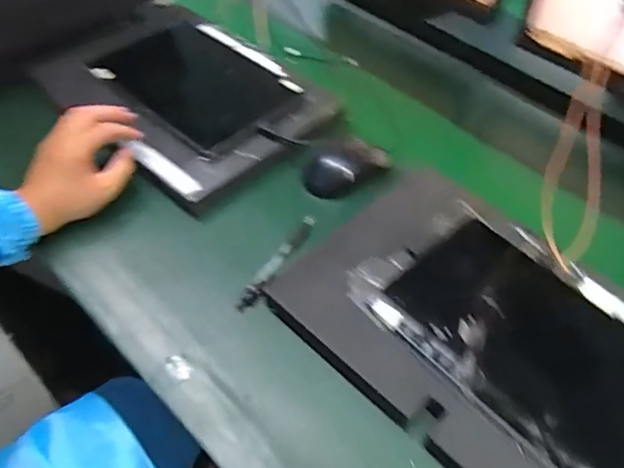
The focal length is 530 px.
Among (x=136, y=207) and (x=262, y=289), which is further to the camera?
(x=136, y=207)

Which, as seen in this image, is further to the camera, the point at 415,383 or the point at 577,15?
the point at 577,15

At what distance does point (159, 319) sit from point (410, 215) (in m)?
0.276

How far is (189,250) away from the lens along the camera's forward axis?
55.8cm

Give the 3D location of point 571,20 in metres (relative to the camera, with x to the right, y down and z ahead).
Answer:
(0.360, -0.295, 0.726)

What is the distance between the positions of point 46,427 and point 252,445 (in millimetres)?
296

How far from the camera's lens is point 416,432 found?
0.442 metres

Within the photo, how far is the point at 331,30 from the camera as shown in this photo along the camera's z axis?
3.205ft

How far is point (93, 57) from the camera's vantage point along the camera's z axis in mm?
715

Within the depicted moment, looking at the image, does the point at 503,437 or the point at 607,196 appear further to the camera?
the point at 607,196

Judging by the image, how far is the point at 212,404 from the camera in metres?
0.457

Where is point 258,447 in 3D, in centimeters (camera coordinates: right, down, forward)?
(-4.5, 18.1, 44.0)

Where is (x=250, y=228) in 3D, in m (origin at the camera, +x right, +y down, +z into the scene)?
(-0.067, -0.005, 0.575)

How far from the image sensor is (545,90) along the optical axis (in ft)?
2.692

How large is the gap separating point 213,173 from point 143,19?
1.120ft

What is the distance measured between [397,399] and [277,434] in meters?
0.108

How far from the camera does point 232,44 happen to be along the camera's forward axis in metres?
0.727

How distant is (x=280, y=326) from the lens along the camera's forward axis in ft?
1.661

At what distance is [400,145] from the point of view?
712 mm

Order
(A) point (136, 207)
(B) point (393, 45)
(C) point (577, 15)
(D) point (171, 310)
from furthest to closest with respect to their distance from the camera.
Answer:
(B) point (393, 45) > (C) point (577, 15) > (A) point (136, 207) > (D) point (171, 310)

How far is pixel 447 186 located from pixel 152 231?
0.327 m

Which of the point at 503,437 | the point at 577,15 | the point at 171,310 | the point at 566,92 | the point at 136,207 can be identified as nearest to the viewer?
the point at 503,437

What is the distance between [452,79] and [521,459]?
68.1 centimetres
